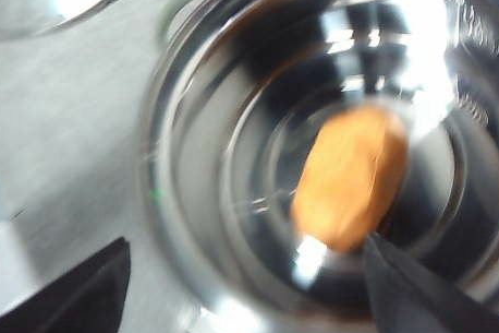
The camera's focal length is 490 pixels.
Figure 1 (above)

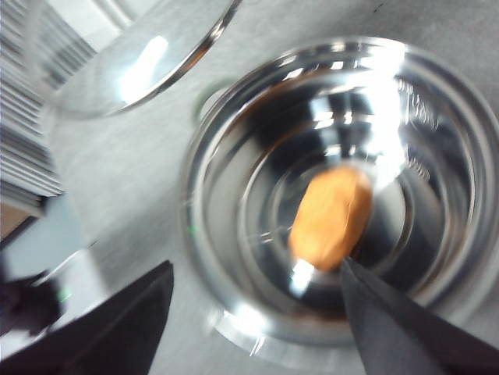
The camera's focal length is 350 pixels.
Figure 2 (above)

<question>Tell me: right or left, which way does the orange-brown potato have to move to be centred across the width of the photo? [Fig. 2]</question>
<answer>left</answer>
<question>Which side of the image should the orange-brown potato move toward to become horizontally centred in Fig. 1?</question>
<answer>left</answer>
